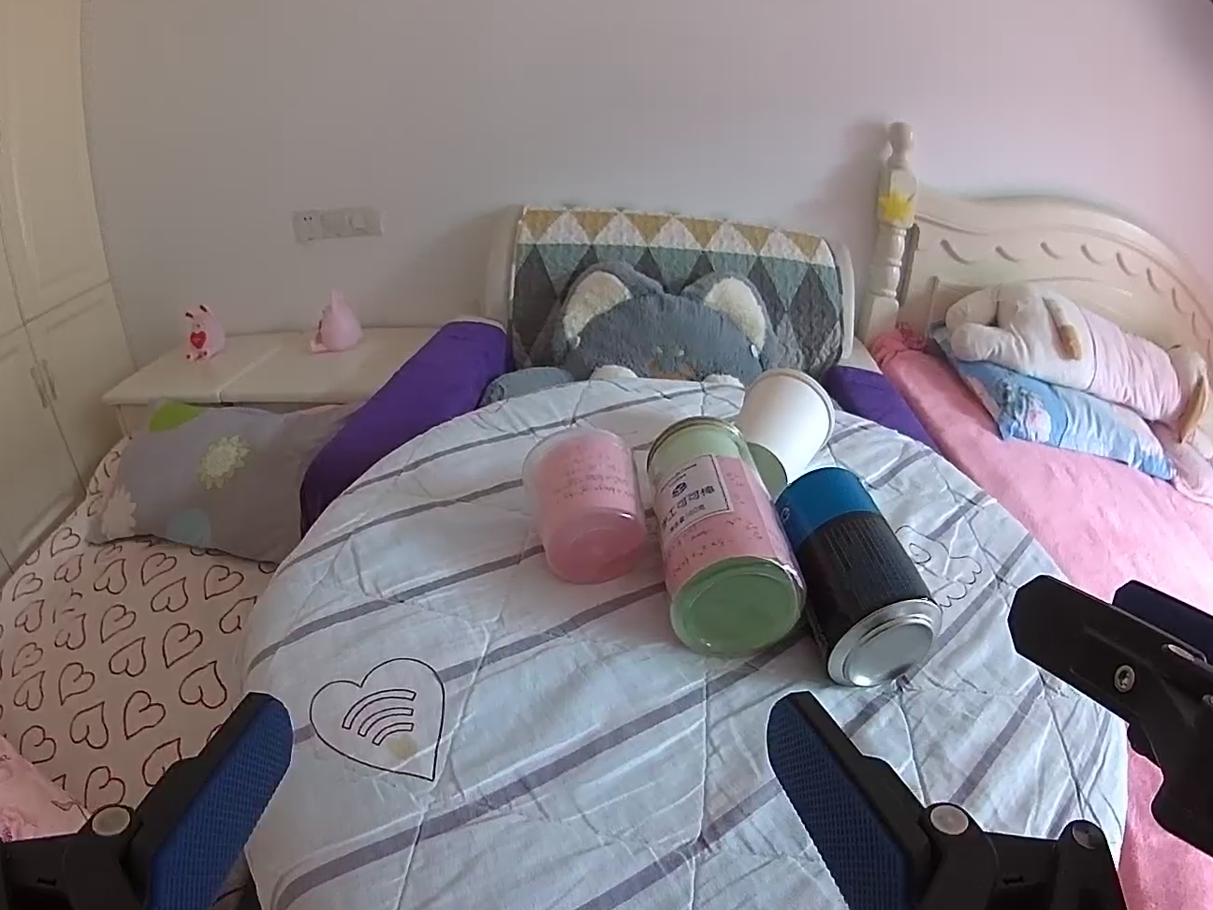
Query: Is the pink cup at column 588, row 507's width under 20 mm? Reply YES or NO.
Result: NO
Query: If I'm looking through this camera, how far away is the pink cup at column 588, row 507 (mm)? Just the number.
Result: 292
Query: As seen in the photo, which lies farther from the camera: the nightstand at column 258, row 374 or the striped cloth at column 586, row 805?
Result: nightstand
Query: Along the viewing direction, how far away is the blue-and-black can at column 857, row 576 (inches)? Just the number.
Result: 9.5
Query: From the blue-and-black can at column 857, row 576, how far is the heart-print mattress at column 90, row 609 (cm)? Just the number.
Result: 120.1
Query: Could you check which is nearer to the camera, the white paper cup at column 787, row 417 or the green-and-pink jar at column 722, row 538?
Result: green-and-pink jar
